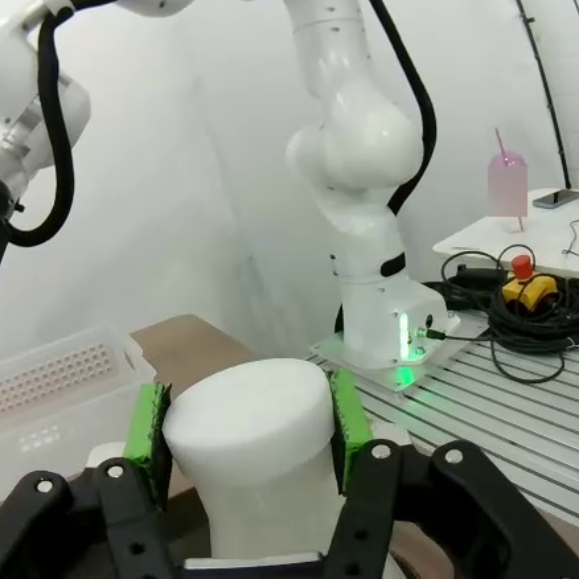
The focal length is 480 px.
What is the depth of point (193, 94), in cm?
138.6
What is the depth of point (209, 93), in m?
1.402
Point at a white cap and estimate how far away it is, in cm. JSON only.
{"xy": [233, 432], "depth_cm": 12.4}
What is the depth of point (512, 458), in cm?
45.1
